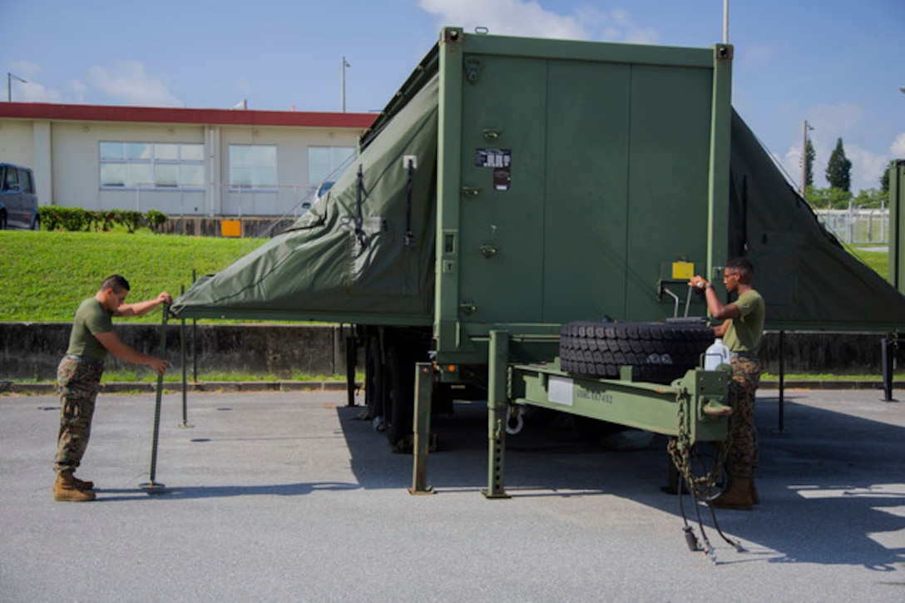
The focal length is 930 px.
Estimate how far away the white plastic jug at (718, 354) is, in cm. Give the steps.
Edge pixels: (716, 338), (716, 369)
Actual span ≈ 20.0 cm
Apparent span = 369 - 338 = 31 px
Depth = focal length · actual span / apparent span = 930 · 20.0 / 31 = 600.0 cm
